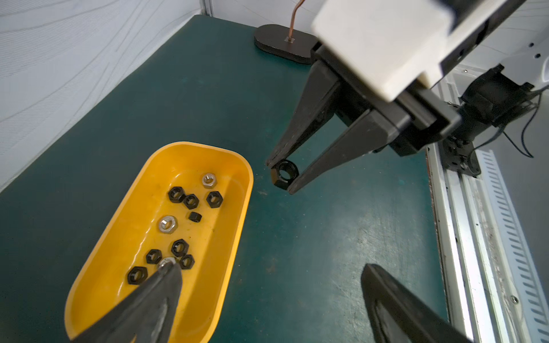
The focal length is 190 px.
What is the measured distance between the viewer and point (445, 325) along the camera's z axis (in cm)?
6.0

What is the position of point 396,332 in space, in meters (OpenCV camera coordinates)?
(0.048, 0.060, 0.074)

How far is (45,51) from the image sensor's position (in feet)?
1.059

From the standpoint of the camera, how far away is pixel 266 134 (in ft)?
1.342

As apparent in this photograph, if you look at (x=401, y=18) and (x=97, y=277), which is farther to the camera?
(x=97, y=277)

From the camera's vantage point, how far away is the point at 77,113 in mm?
389

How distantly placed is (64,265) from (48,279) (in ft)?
0.064

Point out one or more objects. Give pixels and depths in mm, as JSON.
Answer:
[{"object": "shallow yellow box", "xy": [225, 237], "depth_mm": 300}]

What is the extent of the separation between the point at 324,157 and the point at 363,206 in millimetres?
262

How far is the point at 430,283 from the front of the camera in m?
0.291

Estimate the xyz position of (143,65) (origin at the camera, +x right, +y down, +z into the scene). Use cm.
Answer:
(-32.7, -24.2, 49.2)

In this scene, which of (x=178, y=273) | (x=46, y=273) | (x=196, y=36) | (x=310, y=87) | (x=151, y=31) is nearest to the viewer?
(x=178, y=273)

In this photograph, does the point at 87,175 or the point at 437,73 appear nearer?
the point at 437,73

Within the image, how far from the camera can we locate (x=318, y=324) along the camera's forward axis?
257 mm

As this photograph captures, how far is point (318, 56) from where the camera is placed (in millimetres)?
123

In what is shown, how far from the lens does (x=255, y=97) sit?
46.2cm

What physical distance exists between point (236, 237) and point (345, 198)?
0.212 m

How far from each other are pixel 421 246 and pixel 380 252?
7.2 cm
